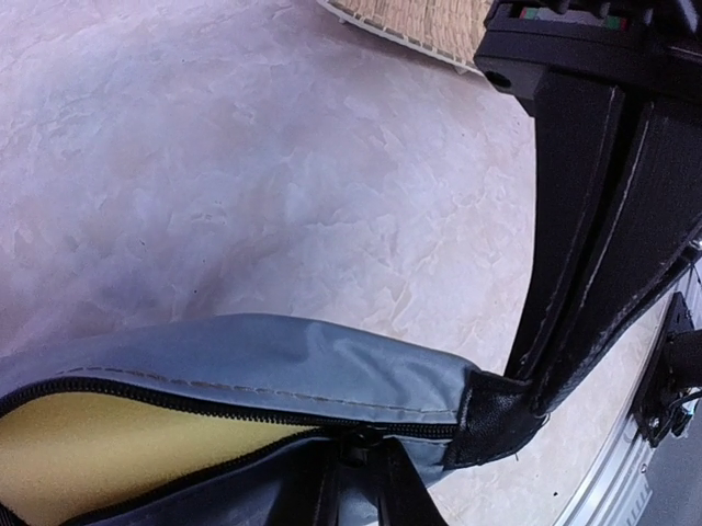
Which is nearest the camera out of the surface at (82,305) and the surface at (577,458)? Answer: The surface at (82,305) is closer to the camera.
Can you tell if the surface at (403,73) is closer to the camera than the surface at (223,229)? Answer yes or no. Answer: No
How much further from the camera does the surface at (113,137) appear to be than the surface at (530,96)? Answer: About 90 mm further away.
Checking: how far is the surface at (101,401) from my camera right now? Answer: The surface at (101,401) sits about 75 mm away.
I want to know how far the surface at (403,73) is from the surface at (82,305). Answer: About 263 mm.
